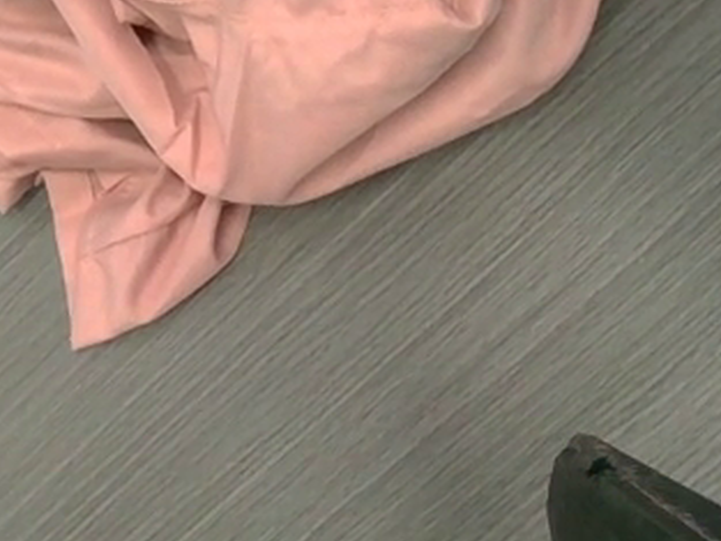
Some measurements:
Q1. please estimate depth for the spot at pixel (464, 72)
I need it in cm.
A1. 32.8 centimeters

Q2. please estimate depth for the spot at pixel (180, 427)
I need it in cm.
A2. 37.4 centimeters

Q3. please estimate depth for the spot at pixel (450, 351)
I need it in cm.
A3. 34.7 centimeters

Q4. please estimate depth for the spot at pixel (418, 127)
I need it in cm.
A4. 33.9 centimeters

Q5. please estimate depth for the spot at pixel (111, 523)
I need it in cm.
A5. 37.2 centimeters

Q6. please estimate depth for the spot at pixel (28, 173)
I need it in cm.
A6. 41.2 centimeters

